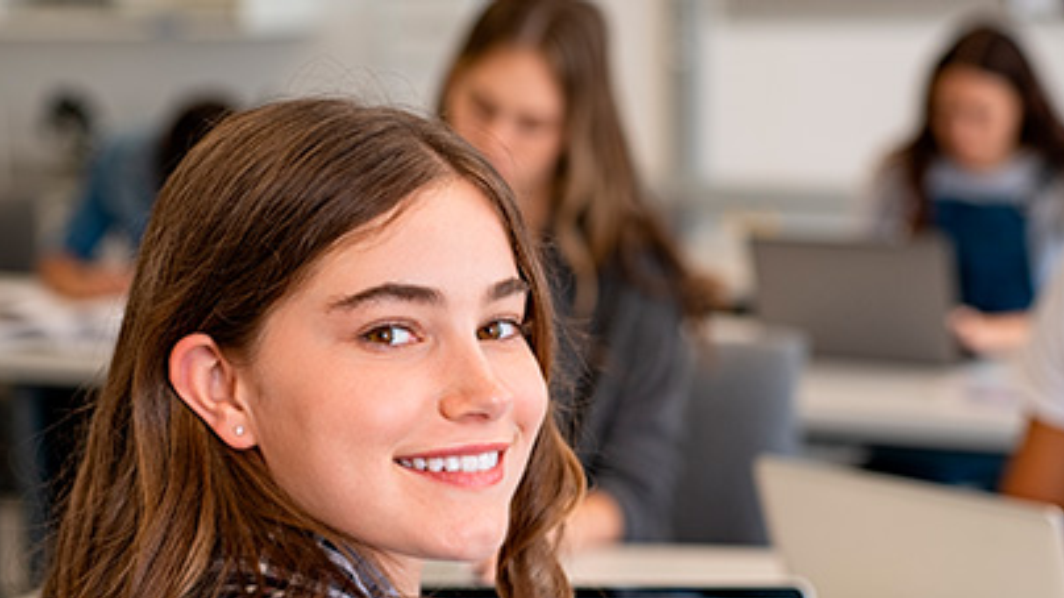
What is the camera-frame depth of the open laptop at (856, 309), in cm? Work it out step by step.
Edges: (754, 298), (955, 301)
True span across the view: about 37.2 cm
Span in the image = sqrt((955 - 754)^2 + (301 - 298)^2) = 201 px
Focal length: about 1900 px
Distance from the camera = focal length * true span / span in the image = 1900 * 37.2 / 201 = 351.6 cm
